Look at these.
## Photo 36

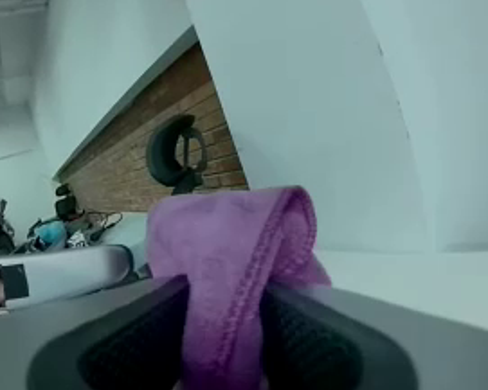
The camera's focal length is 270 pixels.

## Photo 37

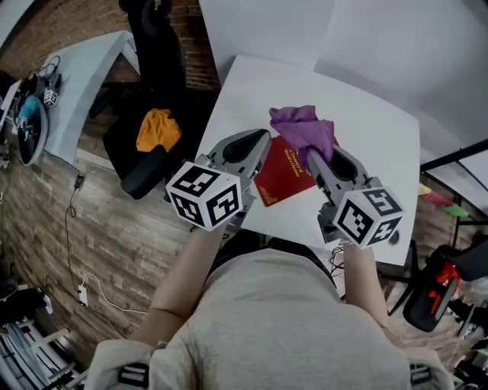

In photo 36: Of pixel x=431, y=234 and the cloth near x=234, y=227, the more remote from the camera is pixel x=431, y=234.
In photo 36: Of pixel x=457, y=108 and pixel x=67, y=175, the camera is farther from pixel x=67, y=175.
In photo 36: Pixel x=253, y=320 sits 8 centimeters from the camera.
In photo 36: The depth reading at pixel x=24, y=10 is 157 centimeters.
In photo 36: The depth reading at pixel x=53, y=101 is 226 centimeters.
